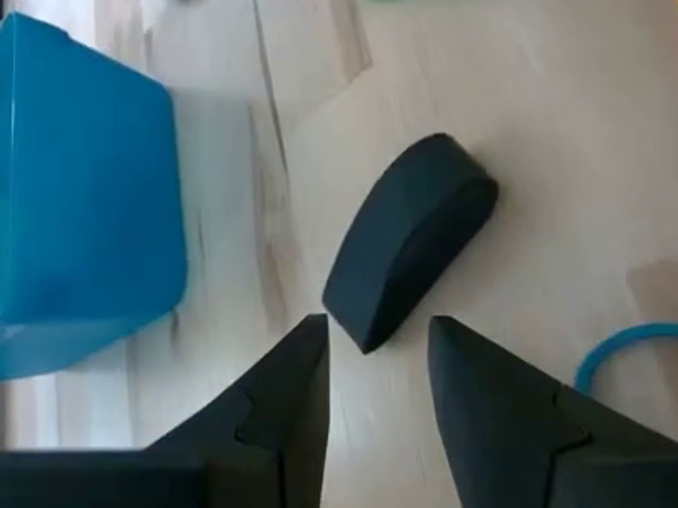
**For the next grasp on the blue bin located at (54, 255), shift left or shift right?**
Pretty sure it's left.

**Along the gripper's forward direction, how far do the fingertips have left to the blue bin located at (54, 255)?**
Around 3 in to go.

